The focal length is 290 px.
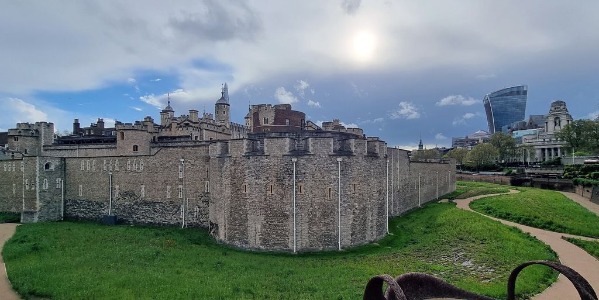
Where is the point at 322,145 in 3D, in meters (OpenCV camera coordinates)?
(1.49, -0.30, 18.92)

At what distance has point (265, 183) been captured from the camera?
18922 mm

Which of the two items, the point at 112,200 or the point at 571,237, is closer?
the point at 571,237

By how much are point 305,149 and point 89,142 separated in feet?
116

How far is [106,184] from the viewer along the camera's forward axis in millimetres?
28672

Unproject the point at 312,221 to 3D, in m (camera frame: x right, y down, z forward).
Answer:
(0.79, 4.54, 18.55)

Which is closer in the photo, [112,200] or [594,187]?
[112,200]

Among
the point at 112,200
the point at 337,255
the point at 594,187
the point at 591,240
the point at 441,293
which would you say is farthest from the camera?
the point at 594,187

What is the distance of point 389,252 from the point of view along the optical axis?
18328 mm

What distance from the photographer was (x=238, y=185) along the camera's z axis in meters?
19.7

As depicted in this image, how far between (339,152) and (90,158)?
1009 inches

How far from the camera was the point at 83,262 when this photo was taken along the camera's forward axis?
16.4m

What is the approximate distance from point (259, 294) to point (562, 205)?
33766 mm

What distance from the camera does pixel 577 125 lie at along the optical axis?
6100 cm

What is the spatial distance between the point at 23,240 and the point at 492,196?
48.7 m

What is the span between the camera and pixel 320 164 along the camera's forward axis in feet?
61.8

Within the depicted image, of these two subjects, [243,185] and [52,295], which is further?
[243,185]

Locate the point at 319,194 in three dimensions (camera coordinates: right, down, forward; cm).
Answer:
(129, 283, 1873)

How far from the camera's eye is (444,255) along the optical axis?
17.5 meters

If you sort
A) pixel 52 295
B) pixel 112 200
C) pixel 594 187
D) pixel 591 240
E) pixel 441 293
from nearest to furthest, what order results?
1. pixel 441 293
2. pixel 52 295
3. pixel 591 240
4. pixel 112 200
5. pixel 594 187

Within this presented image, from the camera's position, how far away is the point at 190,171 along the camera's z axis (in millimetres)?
25656

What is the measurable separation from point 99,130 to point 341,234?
53.8 m

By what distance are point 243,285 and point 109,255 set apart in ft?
32.7
